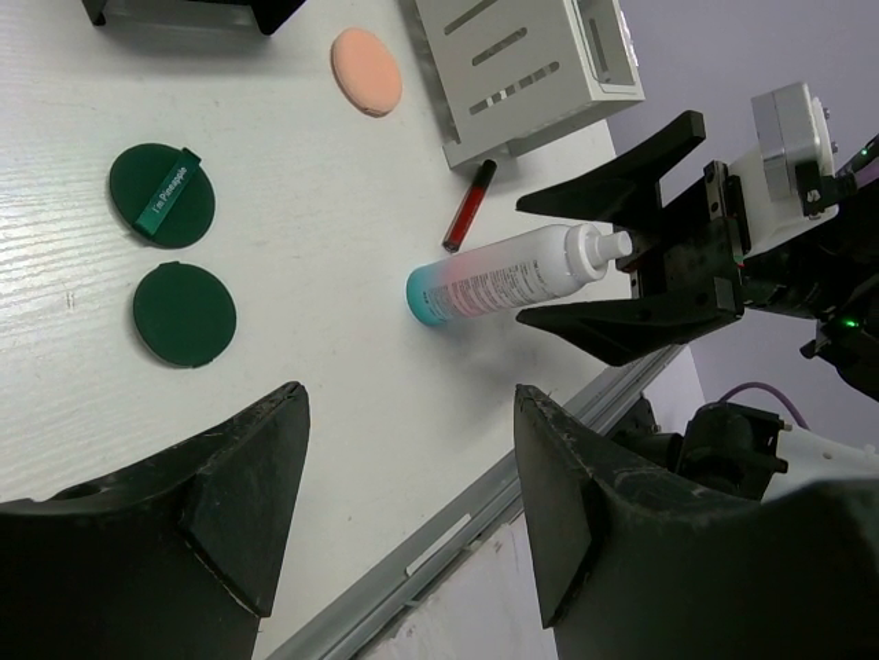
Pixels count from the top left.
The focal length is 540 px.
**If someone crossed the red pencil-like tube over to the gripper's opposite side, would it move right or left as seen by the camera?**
left

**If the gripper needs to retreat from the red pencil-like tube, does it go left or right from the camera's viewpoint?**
left

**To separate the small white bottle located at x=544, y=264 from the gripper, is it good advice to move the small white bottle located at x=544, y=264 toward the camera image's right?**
yes

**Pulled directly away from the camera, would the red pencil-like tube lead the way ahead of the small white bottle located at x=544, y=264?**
yes

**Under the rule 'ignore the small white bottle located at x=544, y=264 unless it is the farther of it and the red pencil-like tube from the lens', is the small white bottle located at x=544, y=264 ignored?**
yes

